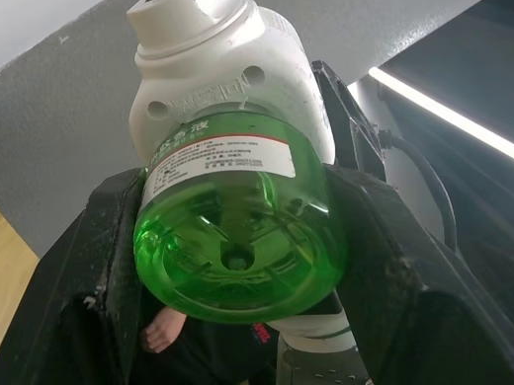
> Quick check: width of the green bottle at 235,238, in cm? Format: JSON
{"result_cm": 3.7}
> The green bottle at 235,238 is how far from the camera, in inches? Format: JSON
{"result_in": 2.9}
